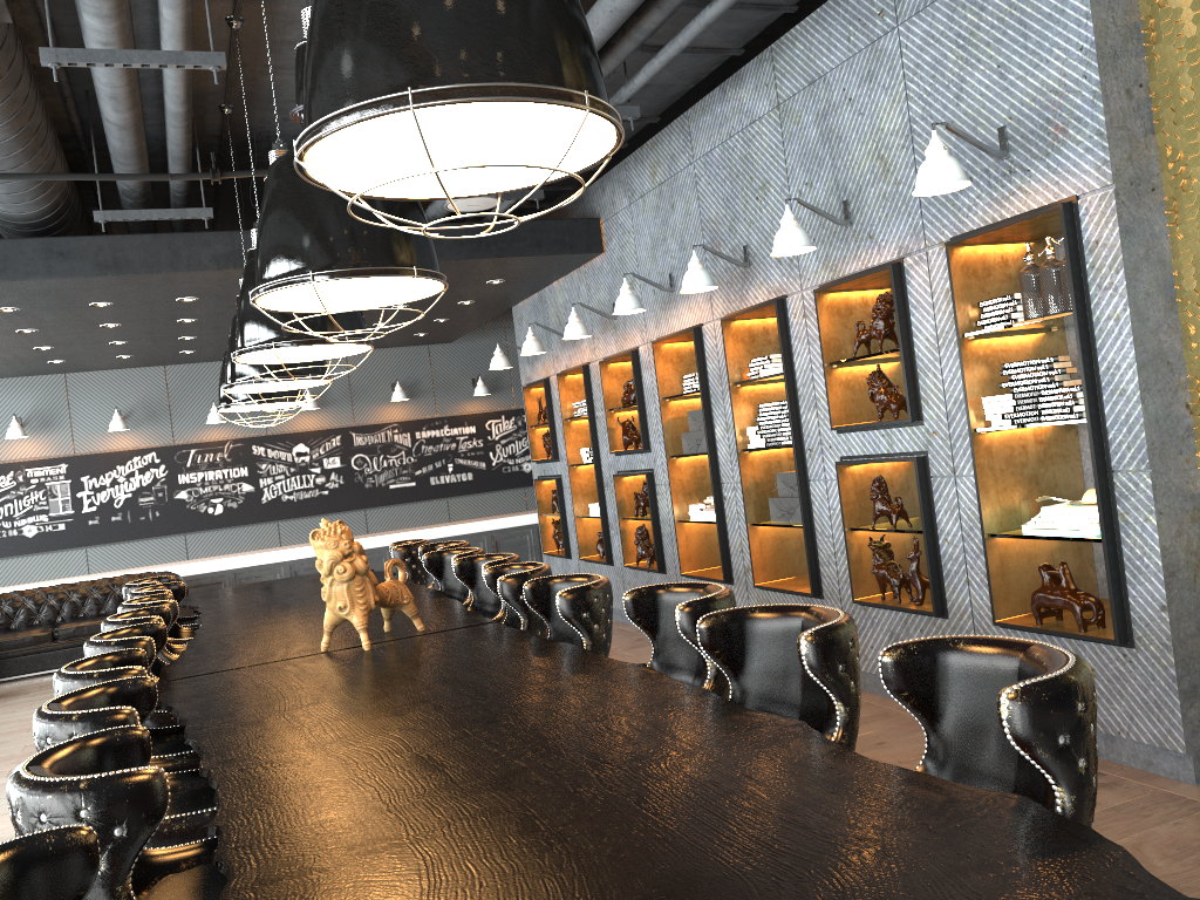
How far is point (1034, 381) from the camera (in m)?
4.643
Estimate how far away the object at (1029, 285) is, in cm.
454.6
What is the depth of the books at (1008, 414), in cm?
474.6
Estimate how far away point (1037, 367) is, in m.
4.677
